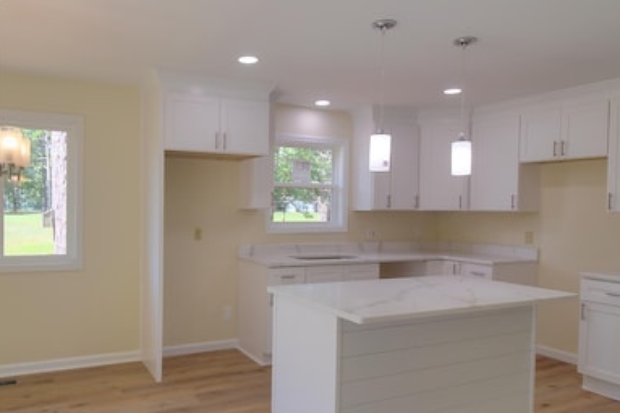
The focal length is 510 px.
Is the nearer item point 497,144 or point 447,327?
point 447,327

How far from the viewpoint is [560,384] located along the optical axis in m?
4.34

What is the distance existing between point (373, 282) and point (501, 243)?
2.76 meters

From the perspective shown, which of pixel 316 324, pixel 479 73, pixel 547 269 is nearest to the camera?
pixel 316 324

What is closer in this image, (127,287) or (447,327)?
(447,327)

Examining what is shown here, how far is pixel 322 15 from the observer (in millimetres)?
2896

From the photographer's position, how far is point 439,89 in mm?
4725

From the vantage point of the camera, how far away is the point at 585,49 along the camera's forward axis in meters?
3.63

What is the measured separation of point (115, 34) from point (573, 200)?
4.21 m

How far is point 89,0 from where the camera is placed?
2.58 metres

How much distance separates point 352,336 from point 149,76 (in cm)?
269

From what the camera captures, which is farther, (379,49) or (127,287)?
(127,287)

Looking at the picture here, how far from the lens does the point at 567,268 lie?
504 cm

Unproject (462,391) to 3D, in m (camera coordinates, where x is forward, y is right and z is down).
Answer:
(3.01, 0.86, 1.07)

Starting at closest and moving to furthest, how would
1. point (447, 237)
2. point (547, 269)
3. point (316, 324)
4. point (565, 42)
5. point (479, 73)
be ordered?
point (316, 324) < point (565, 42) < point (479, 73) < point (547, 269) < point (447, 237)

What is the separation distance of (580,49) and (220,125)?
2.56m

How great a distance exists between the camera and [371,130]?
5409 mm

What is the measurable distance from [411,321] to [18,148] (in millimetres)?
2307

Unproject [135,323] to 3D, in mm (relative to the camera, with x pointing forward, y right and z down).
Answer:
(4382, -1594, 1060)

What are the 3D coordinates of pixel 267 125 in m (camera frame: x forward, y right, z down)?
(4.48, -0.39, -0.70)

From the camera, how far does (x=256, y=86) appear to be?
4342 mm

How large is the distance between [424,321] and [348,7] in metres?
1.73

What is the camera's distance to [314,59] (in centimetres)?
370
